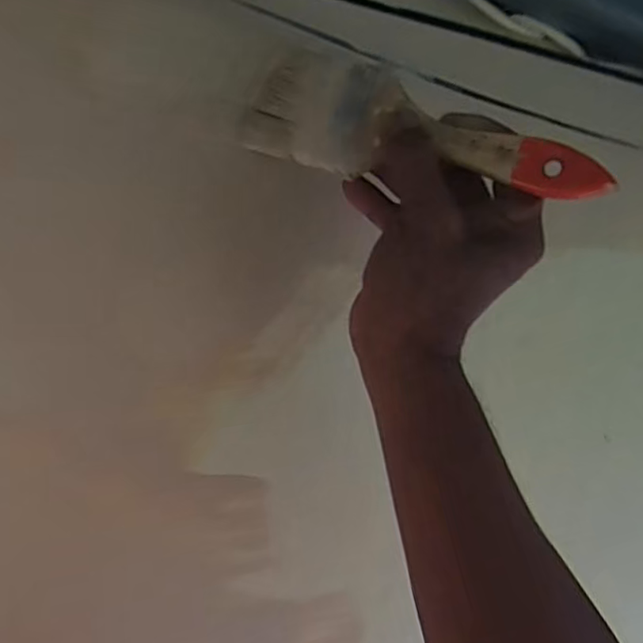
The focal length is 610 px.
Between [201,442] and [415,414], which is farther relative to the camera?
[201,442]

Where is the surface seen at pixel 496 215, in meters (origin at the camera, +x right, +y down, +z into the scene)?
(0.086, -0.052, 0.298)

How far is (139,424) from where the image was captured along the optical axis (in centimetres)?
37.7

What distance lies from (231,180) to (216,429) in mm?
156

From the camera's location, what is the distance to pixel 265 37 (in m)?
0.351

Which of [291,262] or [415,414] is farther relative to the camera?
[291,262]

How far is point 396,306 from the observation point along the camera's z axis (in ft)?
0.977

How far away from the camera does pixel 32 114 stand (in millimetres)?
336

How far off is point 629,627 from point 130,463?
1008 millimetres

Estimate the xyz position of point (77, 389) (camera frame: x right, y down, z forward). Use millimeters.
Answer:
(-147, 41, 367)

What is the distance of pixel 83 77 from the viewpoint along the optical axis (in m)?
0.339

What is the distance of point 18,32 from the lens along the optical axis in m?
0.319

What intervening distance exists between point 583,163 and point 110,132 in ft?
0.841

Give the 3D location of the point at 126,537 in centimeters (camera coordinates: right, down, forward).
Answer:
(-11.7, 13.0, 36.6)

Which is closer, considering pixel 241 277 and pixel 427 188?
pixel 427 188

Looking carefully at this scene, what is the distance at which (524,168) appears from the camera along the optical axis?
30.0 cm

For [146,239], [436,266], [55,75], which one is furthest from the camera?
[146,239]

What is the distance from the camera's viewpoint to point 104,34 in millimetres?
335

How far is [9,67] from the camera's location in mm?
324

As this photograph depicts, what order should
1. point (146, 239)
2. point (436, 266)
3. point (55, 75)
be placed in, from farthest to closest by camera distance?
point (146, 239) > point (55, 75) > point (436, 266)

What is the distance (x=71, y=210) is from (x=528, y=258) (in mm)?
257

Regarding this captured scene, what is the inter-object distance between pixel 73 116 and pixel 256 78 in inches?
4.19

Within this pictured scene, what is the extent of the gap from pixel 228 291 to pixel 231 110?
10.9cm
